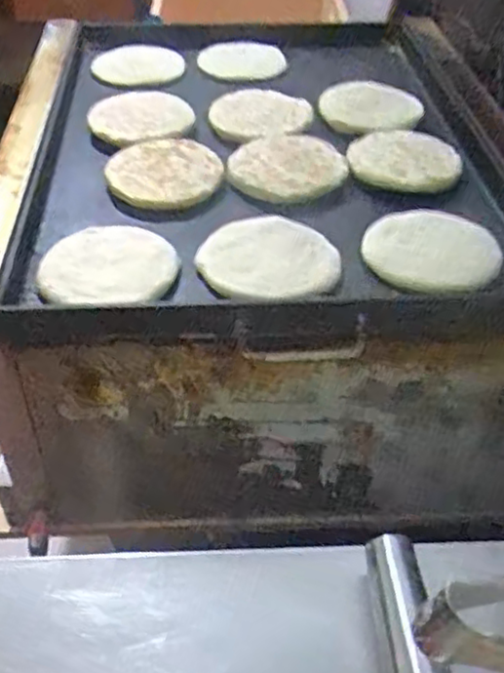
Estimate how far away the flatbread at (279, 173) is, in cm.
76.9
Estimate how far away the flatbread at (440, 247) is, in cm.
66.0
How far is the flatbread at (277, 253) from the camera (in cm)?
65.4
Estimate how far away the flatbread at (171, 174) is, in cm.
75.8
